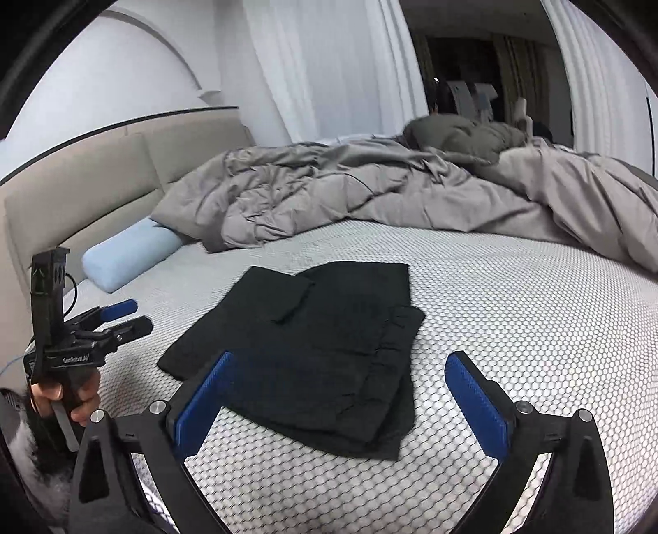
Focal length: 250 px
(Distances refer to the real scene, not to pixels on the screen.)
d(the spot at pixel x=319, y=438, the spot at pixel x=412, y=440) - 7.6cm.
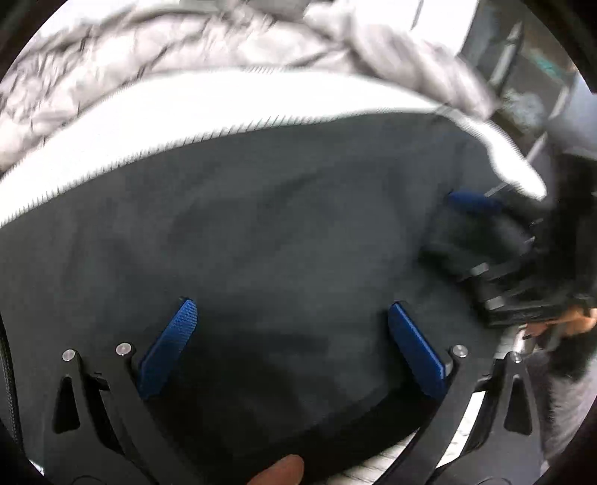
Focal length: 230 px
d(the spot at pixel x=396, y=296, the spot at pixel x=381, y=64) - 60.9cm.
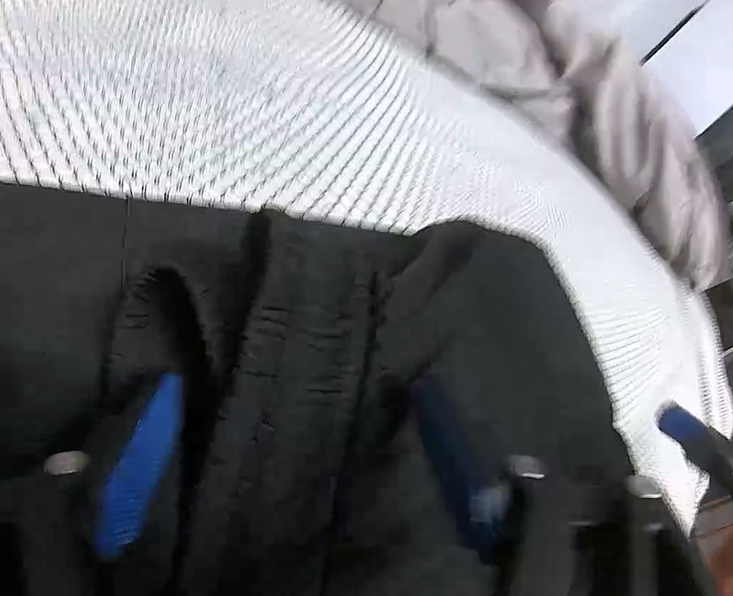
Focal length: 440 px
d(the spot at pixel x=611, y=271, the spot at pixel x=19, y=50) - 59.4cm.
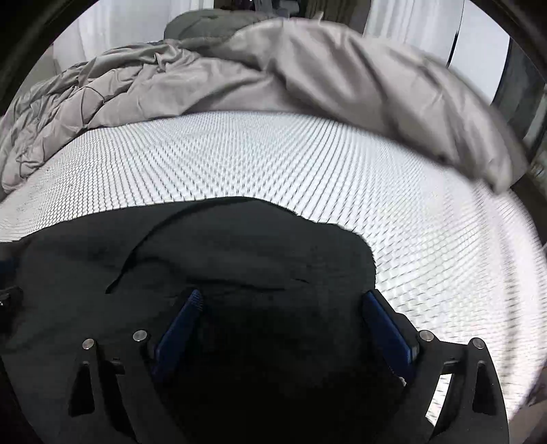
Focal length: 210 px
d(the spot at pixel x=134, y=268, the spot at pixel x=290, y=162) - 19.2cm.
